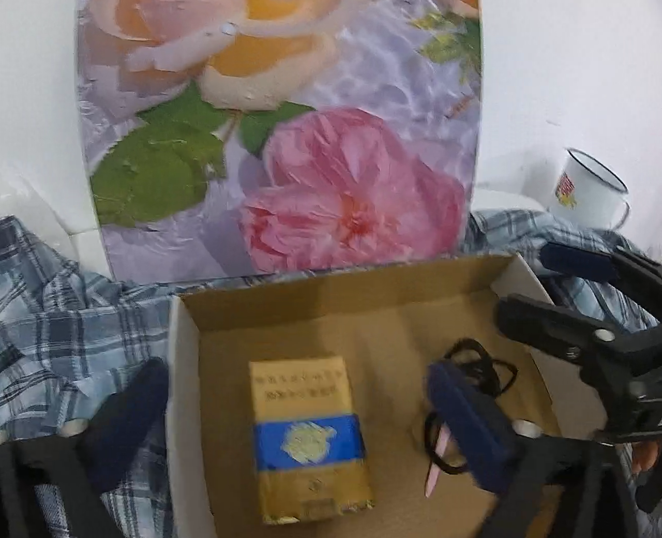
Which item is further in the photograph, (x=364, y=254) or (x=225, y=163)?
(x=364, y=254)

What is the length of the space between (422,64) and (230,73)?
0.424 feet

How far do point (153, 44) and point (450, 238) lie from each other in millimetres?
266

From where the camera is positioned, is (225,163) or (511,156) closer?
(225,163)

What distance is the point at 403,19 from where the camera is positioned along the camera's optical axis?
16.4 centimetres

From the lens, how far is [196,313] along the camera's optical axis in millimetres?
169

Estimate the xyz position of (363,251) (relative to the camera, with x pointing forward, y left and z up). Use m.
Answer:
(0.245, -0.025, 0.013)

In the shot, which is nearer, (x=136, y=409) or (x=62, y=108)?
(x=136, y=409)

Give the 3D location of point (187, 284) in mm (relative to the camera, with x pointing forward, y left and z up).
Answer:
(219, 105, -12)

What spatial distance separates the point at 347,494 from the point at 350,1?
10.98 inches

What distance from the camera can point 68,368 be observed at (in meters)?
0.127

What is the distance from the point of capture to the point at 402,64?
0.181m

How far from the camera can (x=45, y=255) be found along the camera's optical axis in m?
0.176

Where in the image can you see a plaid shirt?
(15, 334)

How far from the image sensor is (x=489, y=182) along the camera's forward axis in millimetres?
397

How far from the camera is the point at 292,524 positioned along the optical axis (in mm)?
120

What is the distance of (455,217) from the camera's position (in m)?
0.249

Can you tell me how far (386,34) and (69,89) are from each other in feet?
0.842
